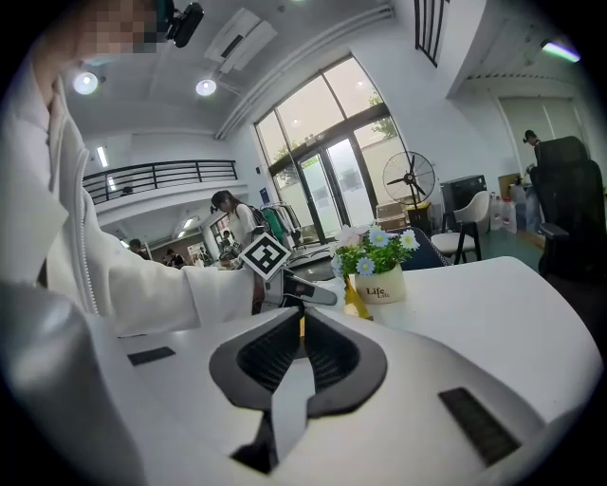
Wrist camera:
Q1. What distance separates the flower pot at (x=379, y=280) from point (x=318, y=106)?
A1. 4.22 m

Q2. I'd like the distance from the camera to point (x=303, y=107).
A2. 3.00 m

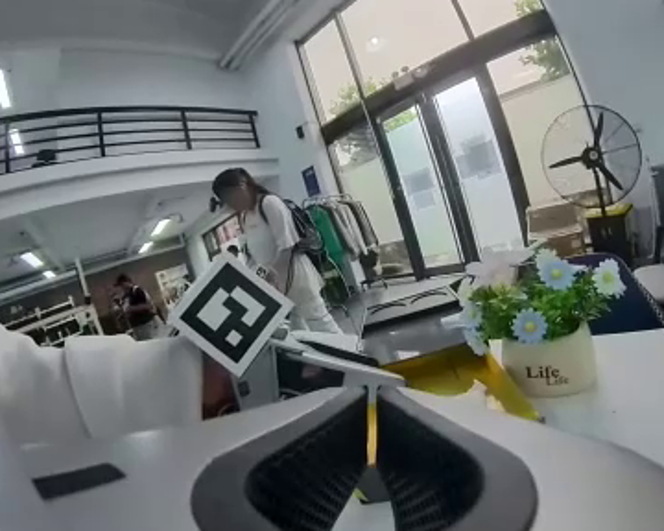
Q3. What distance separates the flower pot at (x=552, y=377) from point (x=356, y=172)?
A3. 4.05 m

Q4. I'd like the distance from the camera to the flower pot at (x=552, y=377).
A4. 0.25 m

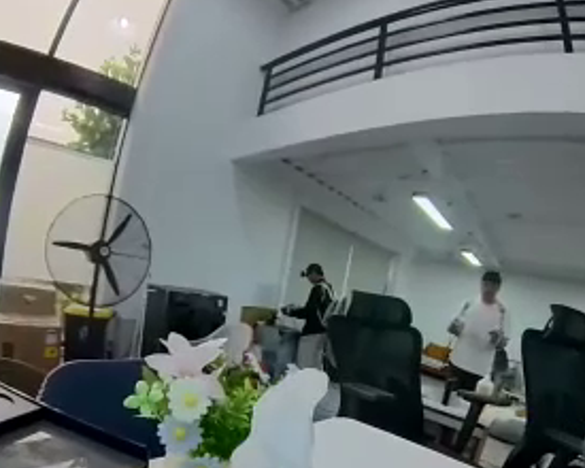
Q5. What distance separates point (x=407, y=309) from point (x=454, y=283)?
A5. 4.55 m

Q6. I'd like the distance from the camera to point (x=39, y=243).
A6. 2.51 m

